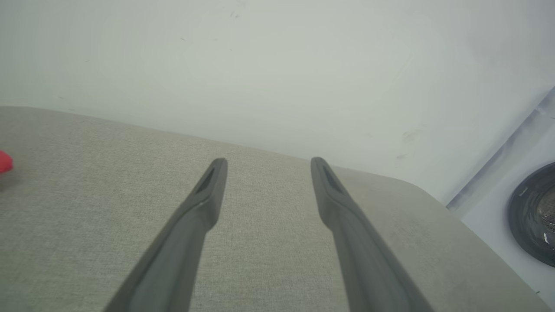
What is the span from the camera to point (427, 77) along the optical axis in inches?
27.06

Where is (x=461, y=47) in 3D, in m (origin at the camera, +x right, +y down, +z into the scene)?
(0.607, -0.333, 0.656)

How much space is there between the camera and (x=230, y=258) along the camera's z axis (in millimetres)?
235

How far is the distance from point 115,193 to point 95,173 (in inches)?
1.92

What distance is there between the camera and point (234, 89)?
1.943 ft

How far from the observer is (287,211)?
12.93 inches

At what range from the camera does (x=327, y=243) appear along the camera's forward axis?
0.30 m

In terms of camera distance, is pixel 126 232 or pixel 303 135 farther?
pixel 303 135

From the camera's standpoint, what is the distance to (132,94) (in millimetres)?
553

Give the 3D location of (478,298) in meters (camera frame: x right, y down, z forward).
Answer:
(0.333, 0.245, 0.319)

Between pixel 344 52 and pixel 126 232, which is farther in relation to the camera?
pixel 344 52

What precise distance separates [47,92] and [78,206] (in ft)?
1.68

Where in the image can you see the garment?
(4, 162)

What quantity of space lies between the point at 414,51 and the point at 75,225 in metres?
0.86

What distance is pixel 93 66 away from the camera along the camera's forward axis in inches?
19.86

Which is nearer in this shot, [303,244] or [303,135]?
[303,244]

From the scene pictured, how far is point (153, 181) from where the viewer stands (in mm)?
291

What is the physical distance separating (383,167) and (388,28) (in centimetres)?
50.7
